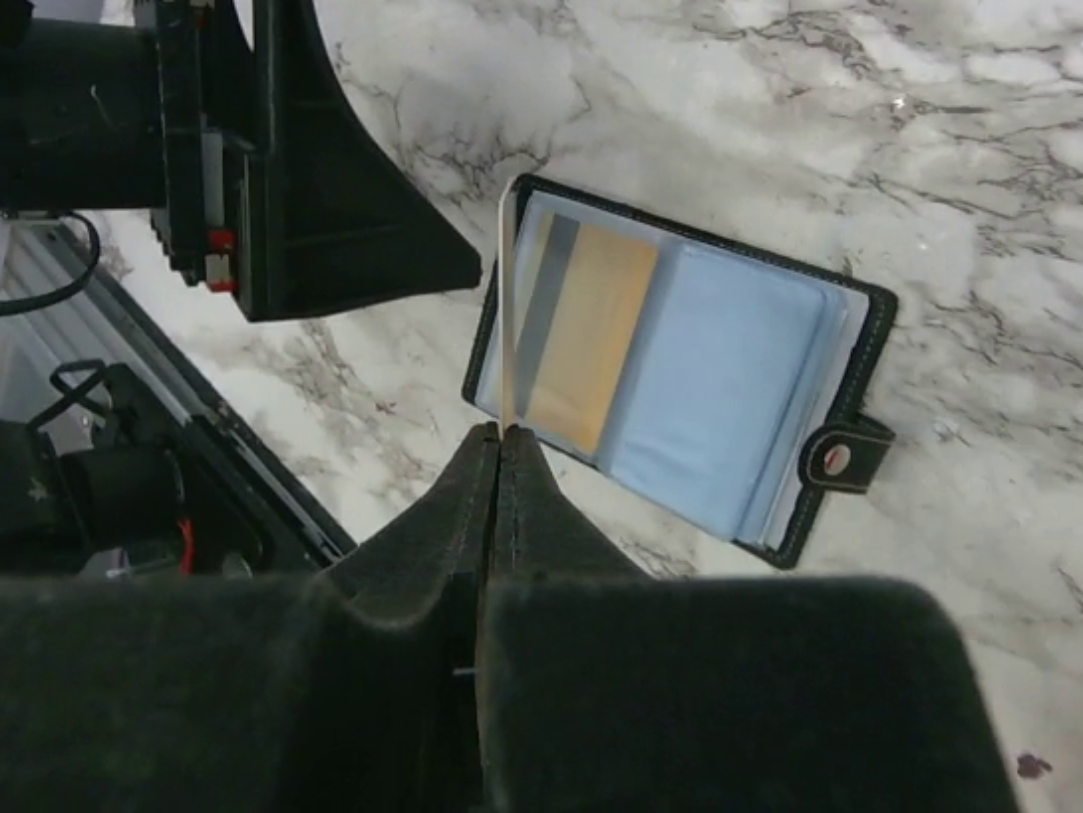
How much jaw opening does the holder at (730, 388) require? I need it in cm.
about 10.1 cm
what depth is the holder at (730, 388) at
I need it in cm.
about 27.5 cm
